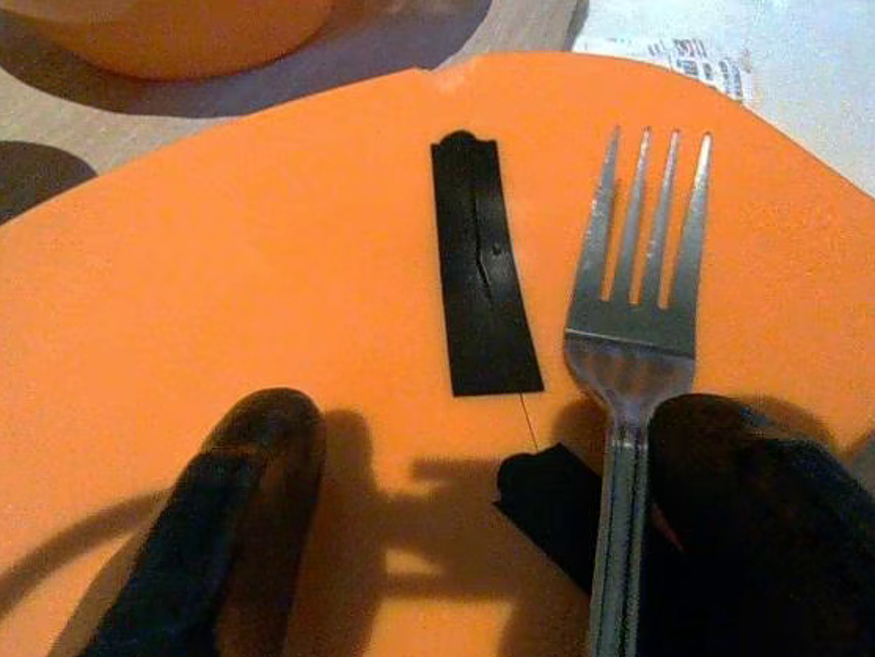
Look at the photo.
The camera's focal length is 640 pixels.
As the crow flies, the longer black strip located at [492, 354] to the silver fork located at [629, 352] is one inch.
The silver fork located at [629, 352] lies at roughly four inches from the camera.
